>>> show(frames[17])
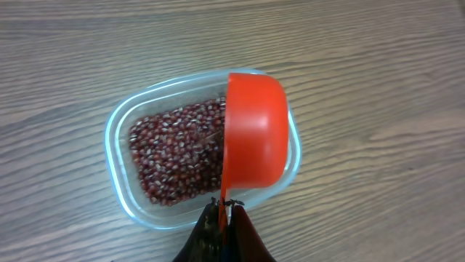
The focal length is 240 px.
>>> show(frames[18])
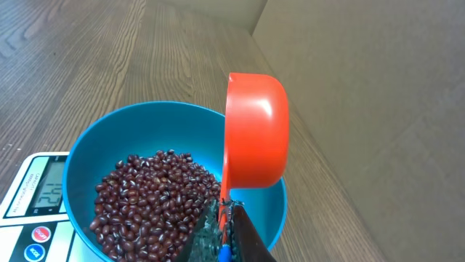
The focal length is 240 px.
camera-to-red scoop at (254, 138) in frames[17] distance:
100mm
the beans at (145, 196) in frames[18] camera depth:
202mm
